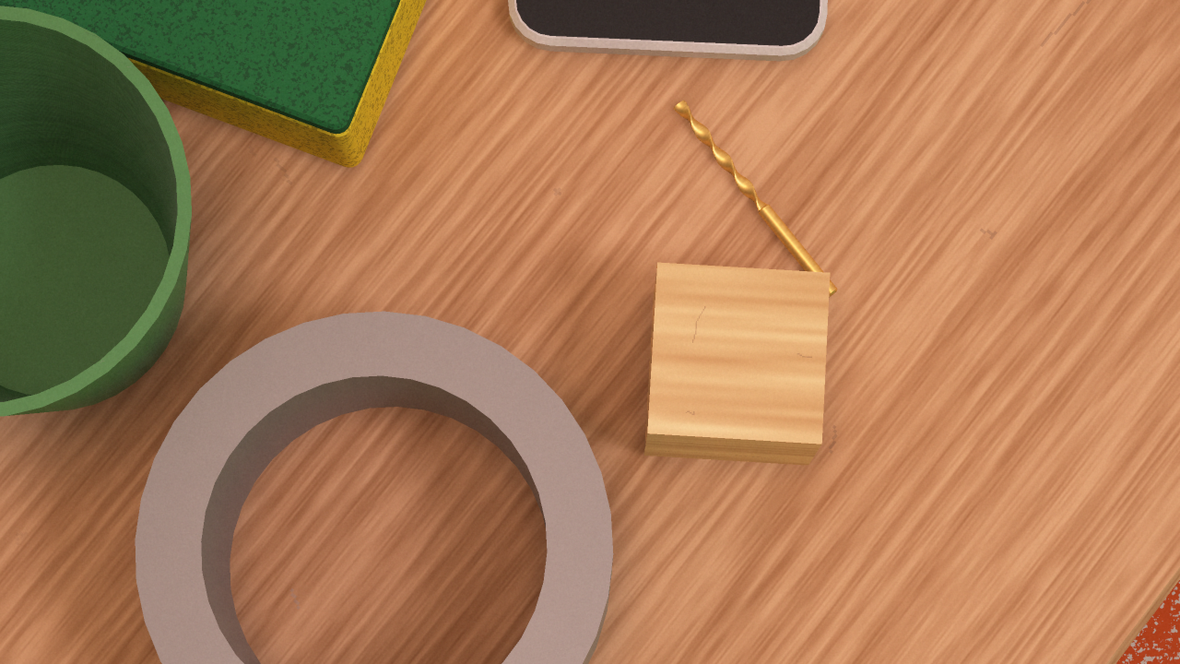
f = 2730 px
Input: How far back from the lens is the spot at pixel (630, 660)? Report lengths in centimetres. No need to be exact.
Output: 64 centimeters
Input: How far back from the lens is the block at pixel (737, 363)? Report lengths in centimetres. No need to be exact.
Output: 61 centimeters
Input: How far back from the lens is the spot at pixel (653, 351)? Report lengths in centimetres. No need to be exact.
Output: 61 centimeters
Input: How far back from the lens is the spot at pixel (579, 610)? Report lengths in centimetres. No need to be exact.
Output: 60 centimeters
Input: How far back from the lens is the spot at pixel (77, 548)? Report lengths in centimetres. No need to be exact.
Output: 65 centimeters
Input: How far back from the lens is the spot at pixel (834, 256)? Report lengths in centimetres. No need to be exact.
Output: 66 centimeters
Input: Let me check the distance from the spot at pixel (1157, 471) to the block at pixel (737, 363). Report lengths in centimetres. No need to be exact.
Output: 11 centimeters
